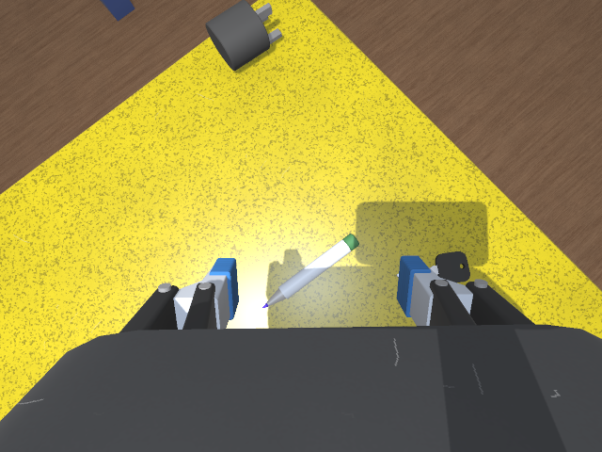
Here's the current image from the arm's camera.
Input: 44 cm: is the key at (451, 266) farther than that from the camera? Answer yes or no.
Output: no
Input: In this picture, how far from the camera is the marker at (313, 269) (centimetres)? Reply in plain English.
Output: The distance from the camera to the marker at (313, 269) is 26.0 cm.
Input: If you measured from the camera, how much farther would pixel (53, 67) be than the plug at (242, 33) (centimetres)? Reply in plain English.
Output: Relative to the plug at (242, 33), pixel (53, 67) is further back by 105.1 cm.
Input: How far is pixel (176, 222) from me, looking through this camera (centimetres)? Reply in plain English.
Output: Seen from the camera, pixel (176, 222) lies at a depth of 28.2 cm.
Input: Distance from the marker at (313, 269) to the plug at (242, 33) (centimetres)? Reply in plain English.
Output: Measured point to point, the plug at (242, 33) and the marker at (313, 269) are 19.6 cm apart.
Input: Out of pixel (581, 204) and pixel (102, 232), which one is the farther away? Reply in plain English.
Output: Ranking pixel (581, 204) and pixel (102, 232) by depth, the farther comes out as pixel (581, 204).
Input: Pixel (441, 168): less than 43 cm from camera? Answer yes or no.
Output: yes
